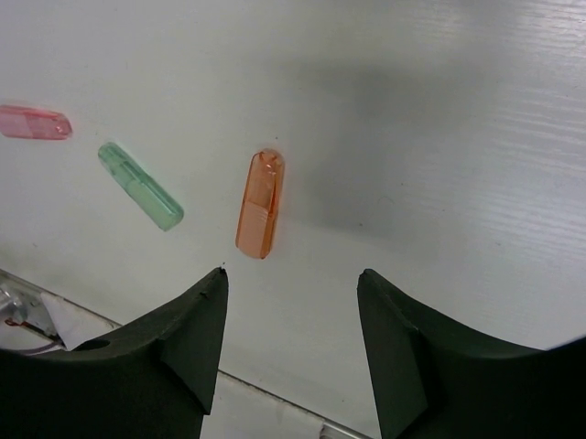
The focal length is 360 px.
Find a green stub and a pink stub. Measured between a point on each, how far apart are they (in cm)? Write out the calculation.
Green stub: at (143, 189), depth ~ 28.7 cm
Pink stub: at (21, 123), depth ~ 30.6 cm
Offset across the image ~ 12.8 cm
Depth offset = 30.6 - 28.7 = 1.9 cm
Distance = sqrt(offset across the image**2 + depth offset**2) = sqrt(12.8**2 + 1.9**2) = 12.9 cm
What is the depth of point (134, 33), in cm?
23.0
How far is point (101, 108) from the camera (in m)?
0.28
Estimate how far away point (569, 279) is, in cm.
19.7
